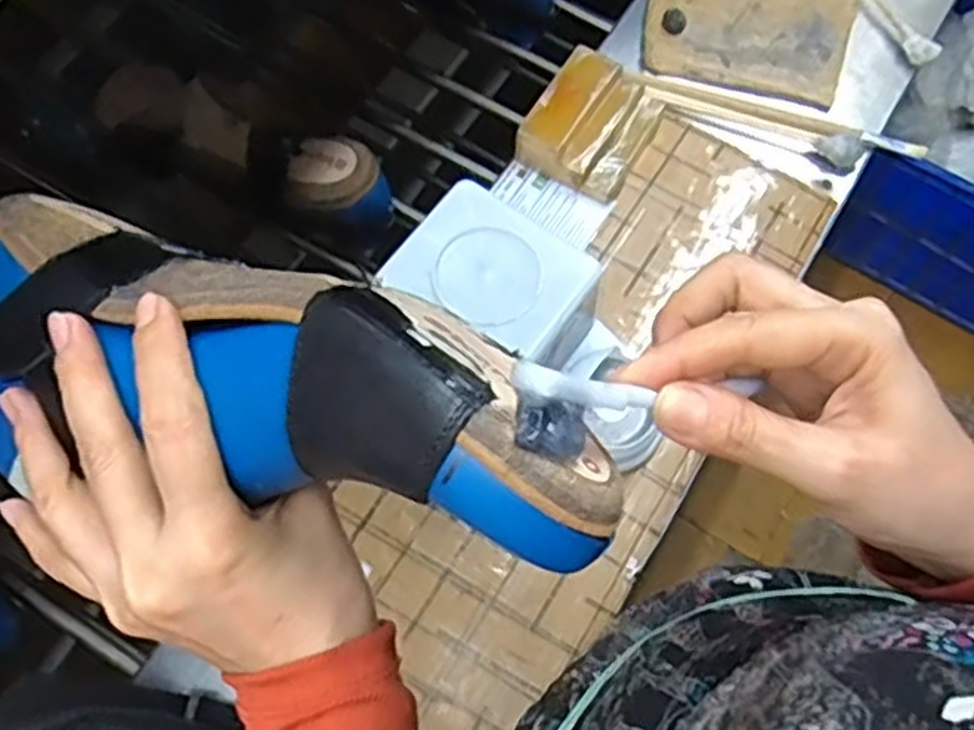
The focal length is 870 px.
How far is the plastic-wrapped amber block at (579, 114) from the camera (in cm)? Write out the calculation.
Edges: (614, 60), (549, 179)
Actual size ≈ 10.3 cm
Apparent size = √((614 - 549)² + (179 - 60)²) = 136 px
Distance from the camera = focal length · actual size / apparent size = 870 · 10.3 / 136 = 65.9 cm
